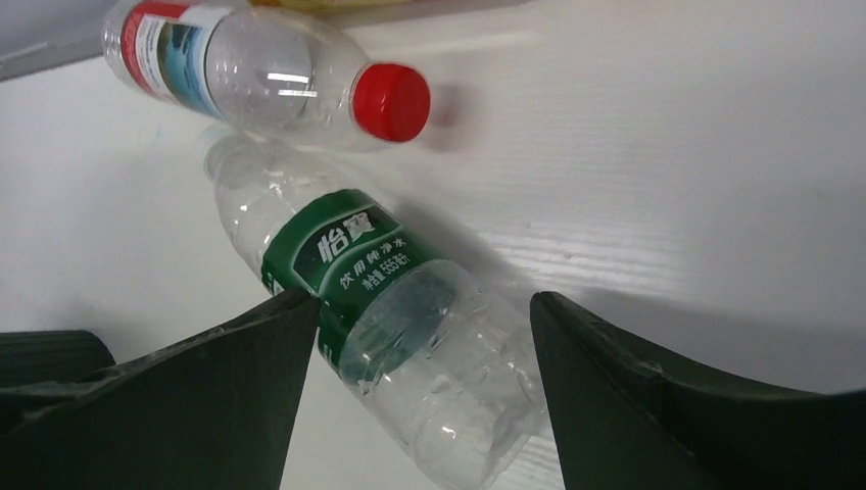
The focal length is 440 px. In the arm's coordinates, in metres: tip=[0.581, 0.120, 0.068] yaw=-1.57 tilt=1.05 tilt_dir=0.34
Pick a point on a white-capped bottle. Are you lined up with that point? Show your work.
White-capped bottle: pixel (425, 341)
Where the gripper would land if it went straight down: (431, 296)
Gap right in the picture ≈ -0.001 m
Gap up in the picture ≈ -0.015 m
Picture right, in the arm's axes = (cos(yaw), sin(yaw)) = (cos(-1.57), sin(-1.57)) = (0.001, -1.000)
Picture up, in the arm's axes = (-sin(yaw), cos(yaw)) = (1.000, 0.001)
Move = gap right × picture right + gap up × picture up = -0.001 × (0.001, -1.000) + (-0.015) × (1.000, 0.001) = (-0.015, 0.001) m
Target = tip + move = (0.581, 0.120) + (-0.015, 0.001) = (0.566, 0.121) m
Distance to move = √((-0.015)² + 0.001²) = 0.015 m
Lined up (within 0.02 m)? 0.015 < 0.02, so yes
